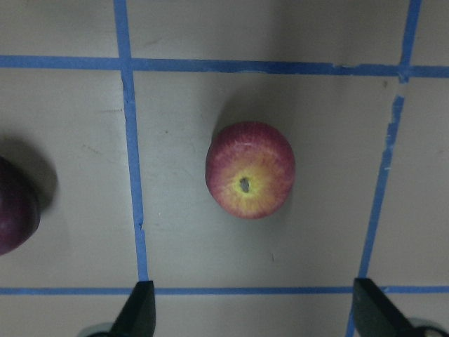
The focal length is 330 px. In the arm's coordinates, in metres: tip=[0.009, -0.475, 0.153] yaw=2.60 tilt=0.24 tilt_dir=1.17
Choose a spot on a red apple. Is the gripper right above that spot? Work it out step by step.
Red apple: pixel (250, 161)
Where the gripper would land: (238, 201)
Gap right in the picture ≈ 0.009 m
Gap up in the picture ≈ 0.032 m
Picture right, in the arm's axes = (cos(yaw), sin(yaw)) = (cos(2.60), sin(2.60)) = (-0.857, 0.516)
Picture up, in the arm's axes = (-sin(yaw), cos(yaw)) = (-0.516, -0.857)
Move = gap right · picture right + gap up · picture up = 0.009 · (-0.857, 0.516) + 0.032 · (-0.516, -0.857) = (-0.024, -0.023) m
Goal = tip + move = (0.009, -0.475) + (-0.024, -0.023) = (-0.015, -0.498) m
Distance to move = √((-0.024)² + (-0.023)²) = 0.033 m
Lined up (within 0.02 m)? 0.033 ≥ 0.02, so no
